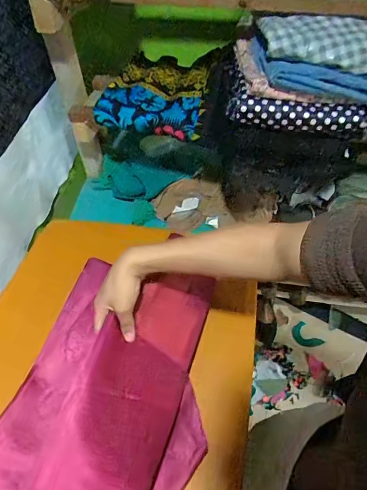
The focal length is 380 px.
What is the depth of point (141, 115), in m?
0.802
